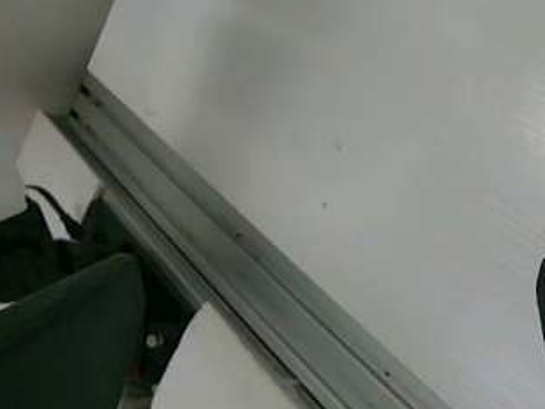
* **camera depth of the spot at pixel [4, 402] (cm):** 10.0
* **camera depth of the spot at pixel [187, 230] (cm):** 56.9
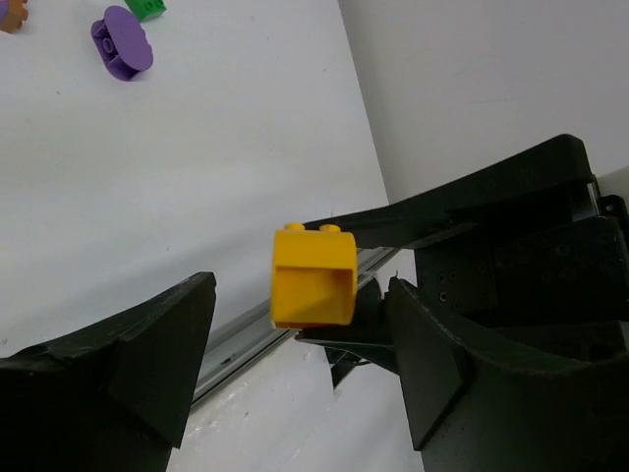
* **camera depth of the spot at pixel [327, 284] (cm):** 14.8
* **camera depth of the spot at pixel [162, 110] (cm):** 43.8
